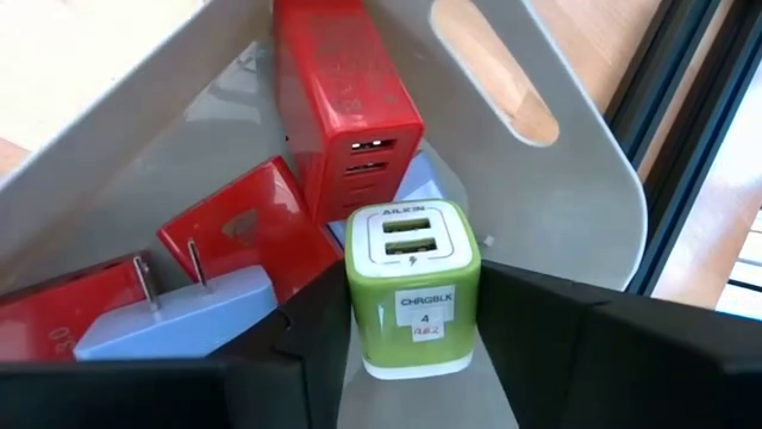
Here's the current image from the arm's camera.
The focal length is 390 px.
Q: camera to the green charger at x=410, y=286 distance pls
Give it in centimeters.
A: 9 cm.
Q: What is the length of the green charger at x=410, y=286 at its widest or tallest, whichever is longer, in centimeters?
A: 5 cm.
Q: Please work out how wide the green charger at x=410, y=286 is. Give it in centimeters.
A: 3 cm.
